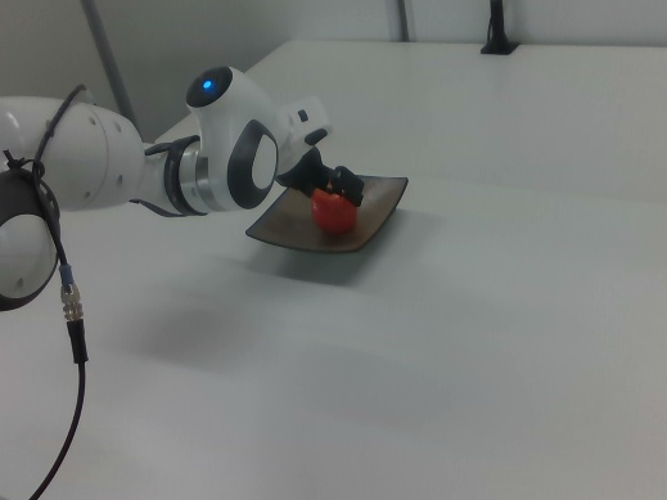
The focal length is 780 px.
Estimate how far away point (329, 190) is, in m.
1.172
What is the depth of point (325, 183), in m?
1.163
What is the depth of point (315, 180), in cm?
116.5
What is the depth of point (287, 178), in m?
1.117
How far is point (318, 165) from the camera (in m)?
1.135
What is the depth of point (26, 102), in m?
0.709
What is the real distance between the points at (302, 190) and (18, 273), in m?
0.672
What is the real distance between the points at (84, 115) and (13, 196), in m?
0.148
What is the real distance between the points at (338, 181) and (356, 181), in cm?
4.2
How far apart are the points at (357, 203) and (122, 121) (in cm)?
50.6
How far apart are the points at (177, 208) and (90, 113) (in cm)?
27.4
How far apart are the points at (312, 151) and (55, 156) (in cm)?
47.7
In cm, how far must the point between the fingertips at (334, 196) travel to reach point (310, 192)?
4.3
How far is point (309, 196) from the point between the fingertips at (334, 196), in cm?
4.4
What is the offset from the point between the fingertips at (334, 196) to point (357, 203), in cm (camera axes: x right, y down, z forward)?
3.6, 1.3, -3.4
